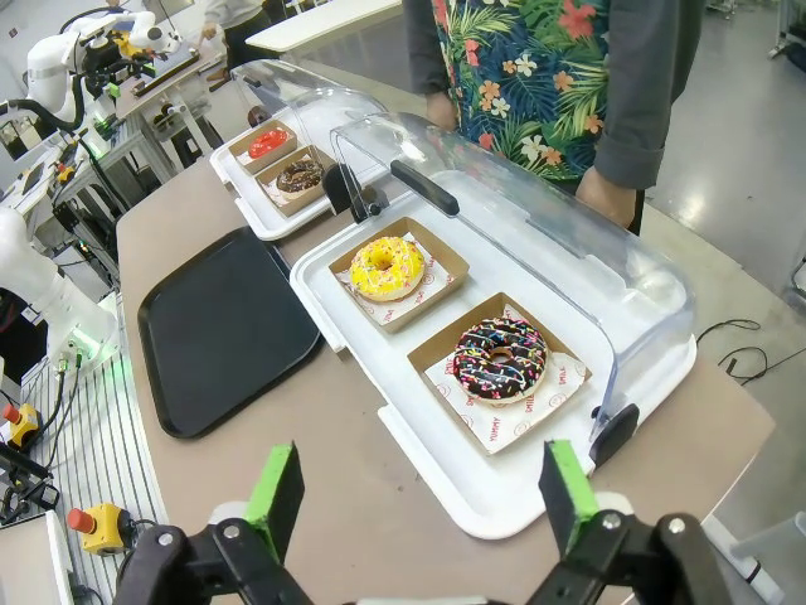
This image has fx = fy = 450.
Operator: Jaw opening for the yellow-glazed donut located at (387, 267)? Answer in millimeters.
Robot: 93
